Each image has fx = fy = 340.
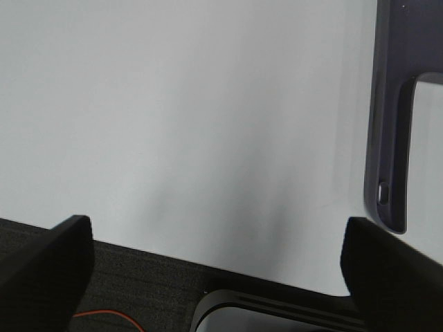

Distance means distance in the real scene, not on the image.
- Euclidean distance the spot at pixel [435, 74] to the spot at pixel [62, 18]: 32.6 cm.
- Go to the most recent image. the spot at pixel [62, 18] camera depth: 28.5 cm.
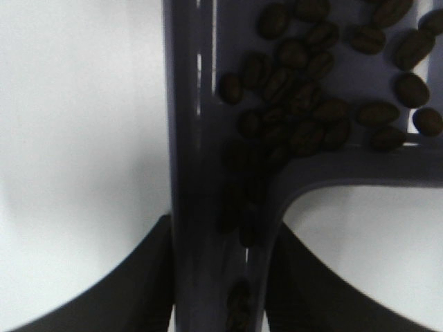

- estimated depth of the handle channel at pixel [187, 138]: 11.4 cm.
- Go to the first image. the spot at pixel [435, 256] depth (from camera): 30.1 cm.
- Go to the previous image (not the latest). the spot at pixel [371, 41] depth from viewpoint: 30.8 cm.
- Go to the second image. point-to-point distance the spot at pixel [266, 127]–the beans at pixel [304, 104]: 1.4 cm.
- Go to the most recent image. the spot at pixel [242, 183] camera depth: 11.8 cm.
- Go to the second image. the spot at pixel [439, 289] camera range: 13.0 cm.
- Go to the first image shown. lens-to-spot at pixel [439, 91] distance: 31.0 cm.
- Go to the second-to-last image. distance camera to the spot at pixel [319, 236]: 29.3 cm.
